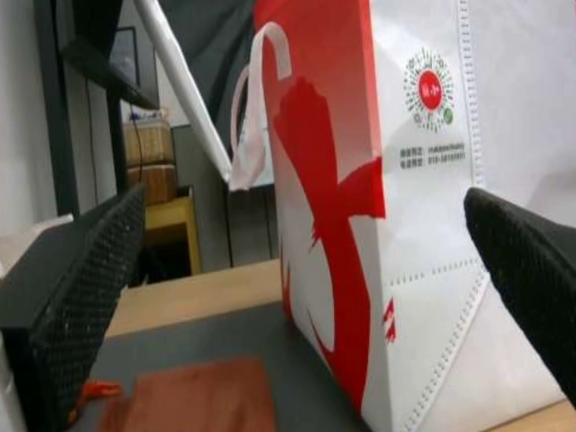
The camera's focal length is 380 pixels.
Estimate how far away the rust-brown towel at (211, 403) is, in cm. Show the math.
True size ≈ 16.1 cm
Opposite edges: (102, 416), (271, 397)
Size in the image = √((271 − 102)² + (416 − 397)²) = 170 px
Depth = focal length × true size ÷ size in the image = 380 × 16.1 ÷ 170 = 36.0 cm
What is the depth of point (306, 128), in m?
0.329
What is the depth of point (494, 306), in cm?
27.3
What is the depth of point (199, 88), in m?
0.981
